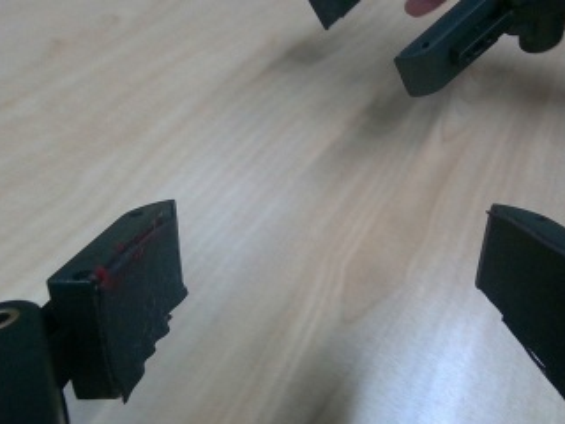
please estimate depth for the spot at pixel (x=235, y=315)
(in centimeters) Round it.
I'd say 14 cm.

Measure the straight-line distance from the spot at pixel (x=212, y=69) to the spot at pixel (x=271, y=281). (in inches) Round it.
Just about 6 in.

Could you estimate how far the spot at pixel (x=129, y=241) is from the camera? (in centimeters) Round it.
Estimated at 8 cm.

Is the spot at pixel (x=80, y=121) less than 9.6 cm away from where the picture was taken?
no

